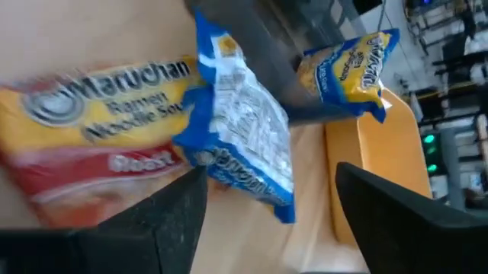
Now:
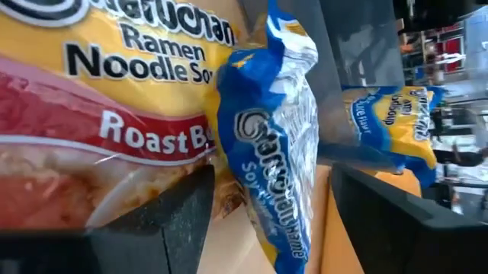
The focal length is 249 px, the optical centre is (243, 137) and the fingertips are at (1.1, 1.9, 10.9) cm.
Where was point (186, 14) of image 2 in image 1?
[147, 73]
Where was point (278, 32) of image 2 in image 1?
[211, 60]
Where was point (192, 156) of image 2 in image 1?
[178, 164]
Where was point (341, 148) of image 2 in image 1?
[309, 110]
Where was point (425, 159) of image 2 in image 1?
[375, 101]
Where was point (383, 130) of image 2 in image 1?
[337, 87]
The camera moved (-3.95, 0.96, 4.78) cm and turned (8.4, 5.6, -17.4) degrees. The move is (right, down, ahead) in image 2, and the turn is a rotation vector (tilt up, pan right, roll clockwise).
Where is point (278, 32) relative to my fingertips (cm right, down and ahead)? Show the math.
Match in image 1: (211, 60)
Lens distortion: small
Corrected for the turn = (211, 60) rotated by (-8.4, -5.6, 17.4) degrees = (207, 88)
Shift in x = 207 - 278 = -71 px
Pixels from centre = 207 - 243 = -36 px
Depth = (focal length · move right - pixels from centre · move ahead) / shift = (249 · (-3.95) - (-36) · 4.78) / (-71) = (-983.55 - (-172.08)) / (-71) = -811.47 / (-71) = 11.4 cm
Right of the camera = (x - centre x) · depth / focal length = (278 - 243) · 11.4 / 249 = 1.6 cm
Down from the camera = (y - centre y) · depth / focal length = (32 - 137) · 11.4 / 249 = -4.8 cm
From the fingertips = (right, down, depth) - fingertips = (1.6, -4.8, 11.4) - (1.1, 1.9, 10.9) = (0.5, -6.7, 0.5) cm
Between the fingers? no
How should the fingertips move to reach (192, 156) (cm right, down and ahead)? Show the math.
Match in image 1: (178, 164)
Lens distortion: small
Corrected for the turn = (178, 164) rotated by (-8.4, -5.6, 17.4) degrees = (139, 177)
Shift in x = 139 - 192 = -53 px
Pixels from centre = 139 - 243 = -104 px
Depth = (focal length · move right - pixels from centre · move ahead) / shift = (249 · (-3.95) - (-104) · 4.78) / (-53) = (-983.55 - (-497.12)) / (-53) = -486.43 / (-53) = 9.2 cm
Right of the camera = (x - centre x) · depth / focal length = (192 - 243) · 9.2 / 249 = -1.9 cm
Down from the camera = (y - centre y) · depth / focal length = (156 - 137) · 9.2 / 249 = 0.7 cm
From the fingertips = (right, down, depth) - fingertips = (-1.9, 0.7, 9.2) - (1.1, 1.9, 10.9) = (-3.0, -1.2, -1.7) cm
Between the fingers? maybe
